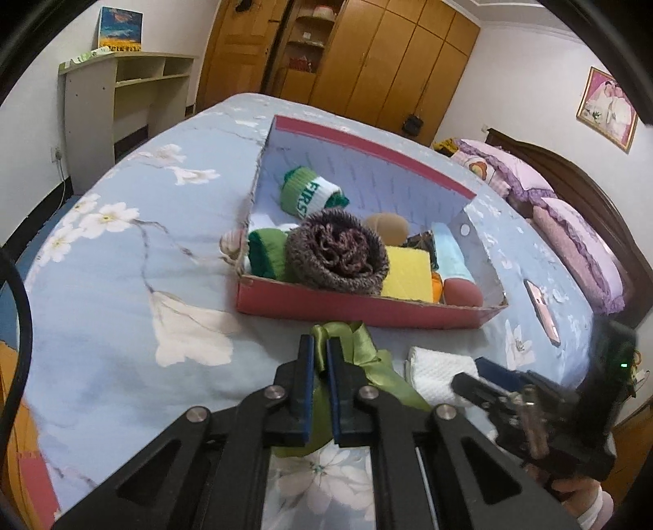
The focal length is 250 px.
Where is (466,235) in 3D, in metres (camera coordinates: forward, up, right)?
(0.302, 0.062, 0.211)

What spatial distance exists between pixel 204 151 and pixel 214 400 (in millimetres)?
350

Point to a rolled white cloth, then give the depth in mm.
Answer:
[441,371], 172 mm

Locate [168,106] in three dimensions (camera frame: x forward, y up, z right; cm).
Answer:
(139.4, 139.3, -119.2)

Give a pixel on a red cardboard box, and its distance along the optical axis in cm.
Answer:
(359, 308), 17.4 cm

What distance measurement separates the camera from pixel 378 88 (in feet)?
6.97

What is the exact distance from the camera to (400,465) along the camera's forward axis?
0.04m

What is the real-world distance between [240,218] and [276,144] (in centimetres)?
8.7

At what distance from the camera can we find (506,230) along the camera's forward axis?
619 mm

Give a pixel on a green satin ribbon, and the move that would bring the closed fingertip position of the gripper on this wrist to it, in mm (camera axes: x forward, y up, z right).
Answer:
(359, 351), offset (-2, -4, 24)

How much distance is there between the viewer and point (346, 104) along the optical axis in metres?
2.28

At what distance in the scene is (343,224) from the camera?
0.15 m

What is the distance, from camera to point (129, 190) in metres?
0.21

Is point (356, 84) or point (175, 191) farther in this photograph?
point (356, 84)

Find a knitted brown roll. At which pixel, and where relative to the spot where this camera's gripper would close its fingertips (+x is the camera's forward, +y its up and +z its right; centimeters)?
[337, 255], offset (1.0, 4.8, 1.2)

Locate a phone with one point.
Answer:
(543, 310)

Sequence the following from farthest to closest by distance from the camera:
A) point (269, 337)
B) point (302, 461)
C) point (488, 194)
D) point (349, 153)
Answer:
point (488, 194) > point (349, 153) > point (269, 337) > point (302, 461)

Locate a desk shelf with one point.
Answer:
(122, 102)

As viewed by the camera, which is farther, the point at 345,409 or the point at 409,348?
the point at 409,348

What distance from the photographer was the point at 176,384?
122 millimetres

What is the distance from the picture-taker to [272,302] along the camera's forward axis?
0.536ft

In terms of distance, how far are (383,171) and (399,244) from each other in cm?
9.3

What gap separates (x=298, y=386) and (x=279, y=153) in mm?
236
